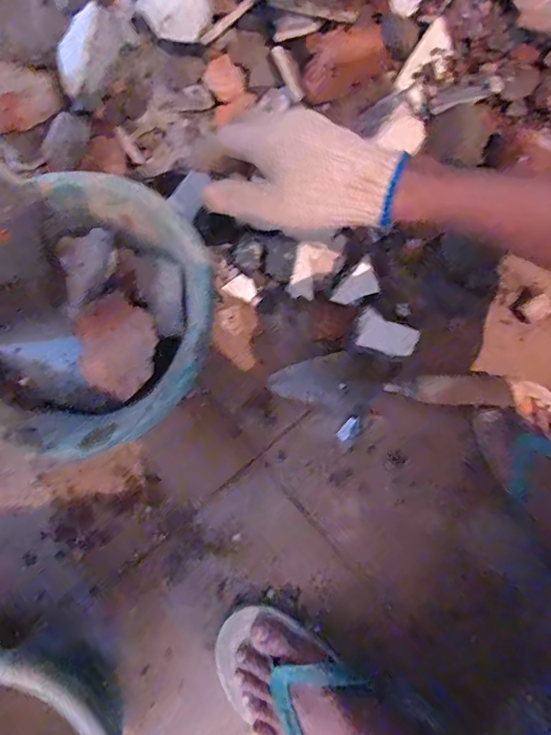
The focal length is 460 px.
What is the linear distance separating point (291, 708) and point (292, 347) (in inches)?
14.98

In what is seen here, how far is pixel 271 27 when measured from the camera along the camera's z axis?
0.53m

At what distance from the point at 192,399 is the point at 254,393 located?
0.08m

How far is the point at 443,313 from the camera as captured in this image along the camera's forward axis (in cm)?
59.6

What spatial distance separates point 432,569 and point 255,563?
0.645 ft

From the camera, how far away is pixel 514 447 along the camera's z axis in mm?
557

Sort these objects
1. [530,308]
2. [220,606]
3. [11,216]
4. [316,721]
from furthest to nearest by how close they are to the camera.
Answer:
1. [530,308]
2. [220,606]
3. [316,721]
4. [11,216]

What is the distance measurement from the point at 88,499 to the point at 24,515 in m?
0.07

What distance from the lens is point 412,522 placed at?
1.852 feet

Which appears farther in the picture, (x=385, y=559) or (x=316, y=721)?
(x=385, y=559)

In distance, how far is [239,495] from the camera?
1.862 ft

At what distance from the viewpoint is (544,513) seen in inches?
21.46

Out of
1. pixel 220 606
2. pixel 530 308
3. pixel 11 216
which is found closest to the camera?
pixel 11 216

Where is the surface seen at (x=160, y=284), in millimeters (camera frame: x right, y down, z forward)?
(-119, -87, 450)

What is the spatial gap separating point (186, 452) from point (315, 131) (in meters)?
0.39

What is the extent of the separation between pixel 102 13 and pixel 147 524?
56.6 centimetres

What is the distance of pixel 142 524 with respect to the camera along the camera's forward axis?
55.3 centimetres

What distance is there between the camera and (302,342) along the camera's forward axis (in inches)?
23.20

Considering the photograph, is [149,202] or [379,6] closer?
[149,202]

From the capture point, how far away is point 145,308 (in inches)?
17.58

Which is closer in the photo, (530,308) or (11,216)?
(11,216)

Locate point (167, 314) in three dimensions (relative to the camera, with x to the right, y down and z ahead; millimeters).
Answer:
(-111, -56, 448)

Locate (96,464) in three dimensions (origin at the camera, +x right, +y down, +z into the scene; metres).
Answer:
(-0.221, 0.115, 0.551)
